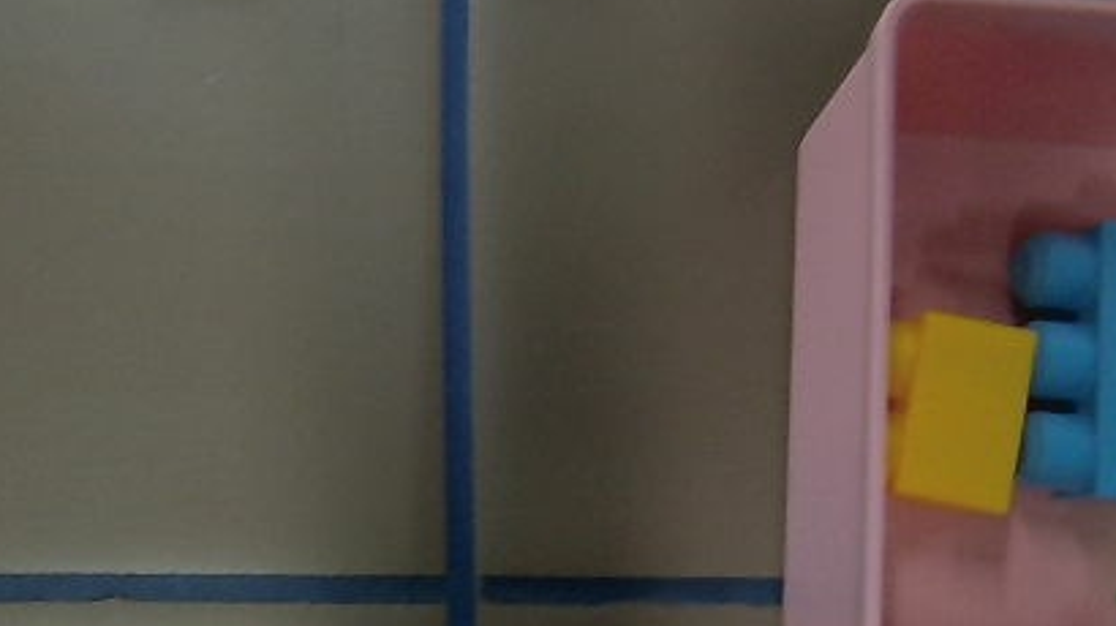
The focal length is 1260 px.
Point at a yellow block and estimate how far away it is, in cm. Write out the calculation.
Location: (959, 371)
Edge pixels: (938, 502), (967, 319)
Size in pixels = √((967 − 938)² + (502 − 319)²) = 185 px
Actual size ≈ 6.2 cm
Depth = focal length × actual size / size in pixels = 1260 × 6.2 / 185 = 42.2 cm
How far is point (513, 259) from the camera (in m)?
0.453
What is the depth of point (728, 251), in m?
0.454
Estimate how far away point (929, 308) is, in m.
0.452
